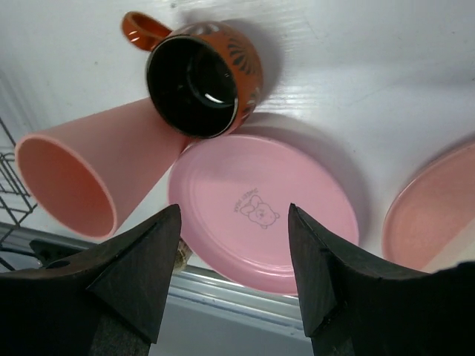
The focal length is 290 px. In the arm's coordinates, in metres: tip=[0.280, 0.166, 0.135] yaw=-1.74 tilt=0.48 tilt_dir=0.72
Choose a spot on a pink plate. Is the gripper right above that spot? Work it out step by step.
Pink plate: at (234, 185)
Going straight down, the gripper lands at: (294, 122)
Offset right in the picture ≈ -0.055 m
Offset up in the picture ≈ -0.077 m
Picture right, in the arm's axes = (cos(yaw), sin(yaw)) = (cos(-1.74), sin(-1.74)) = (-0.168, -0.986)
Picture up, in the arm's axes = (-sin(yaw), cos(yaw)) = (0.986, -0.168)
Move = offset right × picture right + offset up × picture up = -0.055 × (-0.168, -0.986) + (-0.077) × (0.986, -0.168) = (-0.067, 0.067) m
Target = tip + move = (0.280, 0.166) + (-0.067, 0.067) = (0.213, 0.233) m
Distance to move = √((-0.067)² + 0.067²) = 0.095 m
Lined up (within 0.02 m)? 0.095 ≥ 0.02, so no
